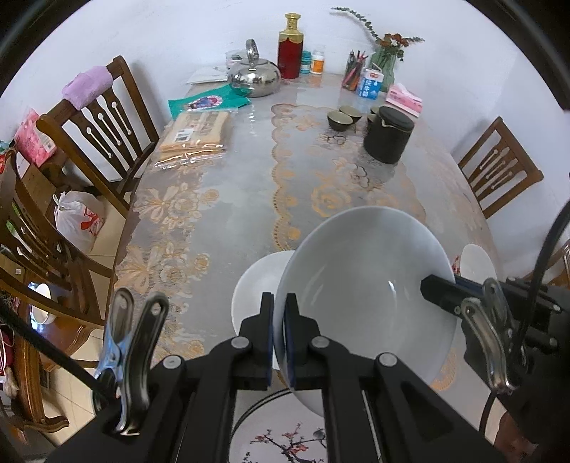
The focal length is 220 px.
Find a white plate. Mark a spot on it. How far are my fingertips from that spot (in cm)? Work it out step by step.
Where the fingertips would meet: at (275, 299), depth ~ 13.1 cm
White plate: at (262, 277), depth ~ 23.6 cm
Forward = object depth - fingertip depth = 23.6 - 13.1 = 10.5 cm
Right of the fingertips ~ -1.4 cm
Down from the fingertips ~ 0.2 cm
Straight-line distance = sqrt(forward**2 + right**2 + down**2) = sqrt(10.5**2 + (-1.4)**2 + 0.2**2) = 10.6 cm
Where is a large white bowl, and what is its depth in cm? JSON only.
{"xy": [355, 275], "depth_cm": 14.5}
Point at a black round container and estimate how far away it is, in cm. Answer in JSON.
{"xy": [387, 139], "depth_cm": 36.1}
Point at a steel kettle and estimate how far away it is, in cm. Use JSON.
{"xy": [254, 76], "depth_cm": 44.8}
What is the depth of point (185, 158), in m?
0.369
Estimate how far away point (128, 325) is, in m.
0.062
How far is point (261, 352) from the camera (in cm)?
7.5
